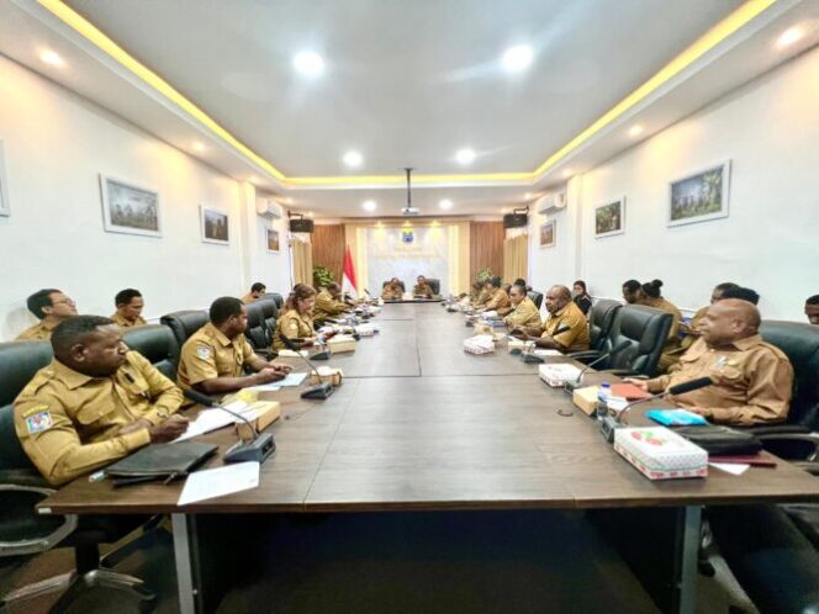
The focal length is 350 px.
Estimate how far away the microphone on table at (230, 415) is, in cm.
114.5
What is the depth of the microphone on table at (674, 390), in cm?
121.0
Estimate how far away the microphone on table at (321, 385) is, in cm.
173.3
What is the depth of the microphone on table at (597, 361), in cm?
172.4
